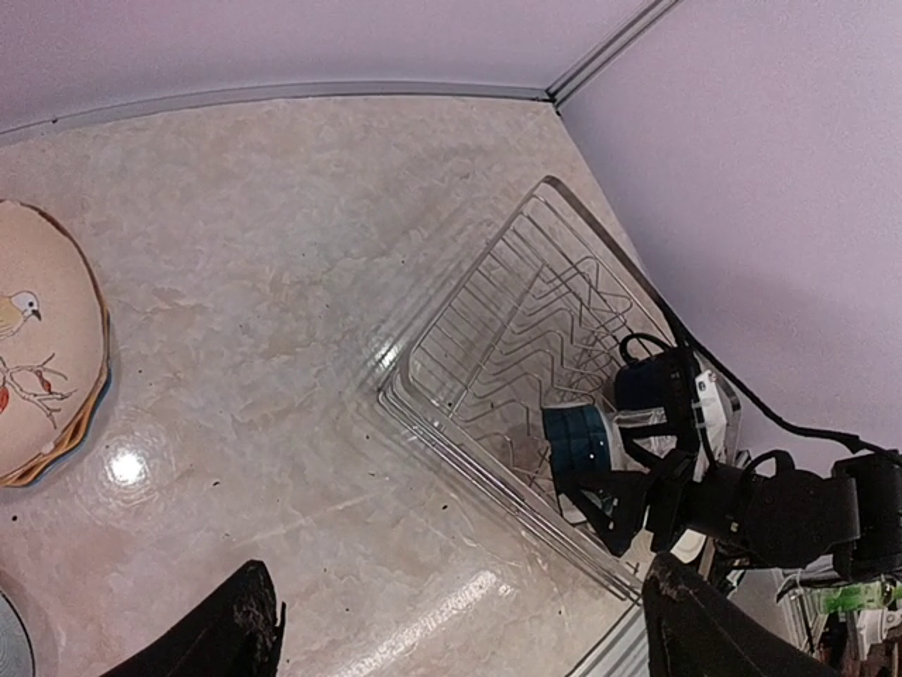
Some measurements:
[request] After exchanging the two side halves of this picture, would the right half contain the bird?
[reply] Yes.
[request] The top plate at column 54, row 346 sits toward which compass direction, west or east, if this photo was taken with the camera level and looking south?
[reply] East.
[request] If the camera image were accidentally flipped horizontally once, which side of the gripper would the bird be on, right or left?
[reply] Right.
